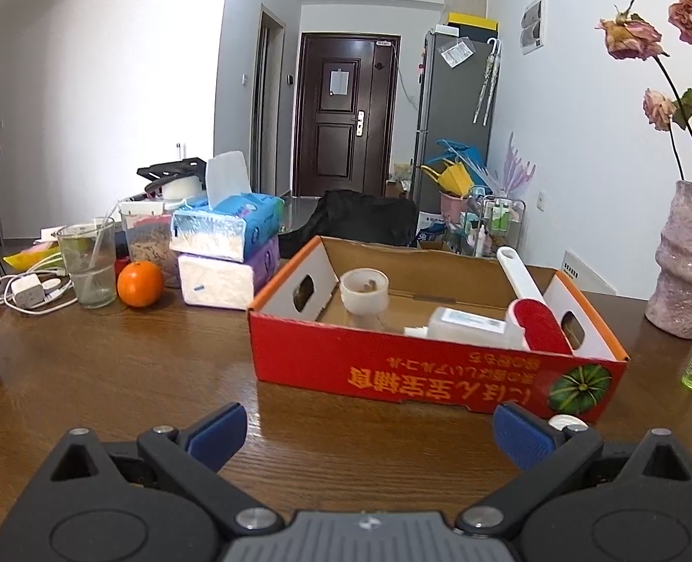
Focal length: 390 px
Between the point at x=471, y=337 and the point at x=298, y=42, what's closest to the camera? I'd say the point at x=471, y=337.
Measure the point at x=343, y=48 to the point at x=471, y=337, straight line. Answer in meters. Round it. Close to 4.6 m.
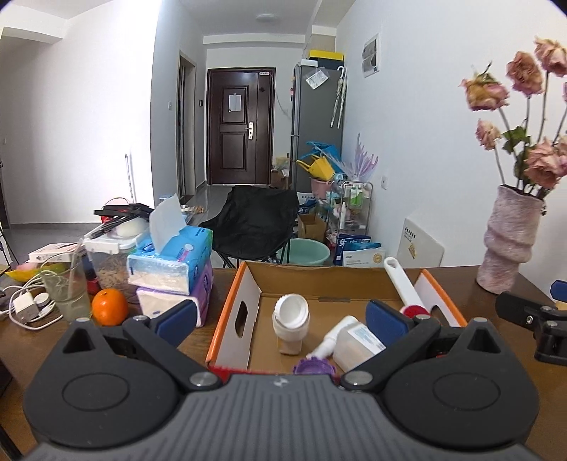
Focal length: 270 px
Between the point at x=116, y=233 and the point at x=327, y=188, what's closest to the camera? I'd say the point at x=116, y=233.
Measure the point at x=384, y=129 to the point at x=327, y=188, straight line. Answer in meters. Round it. Close to 0.9 m.
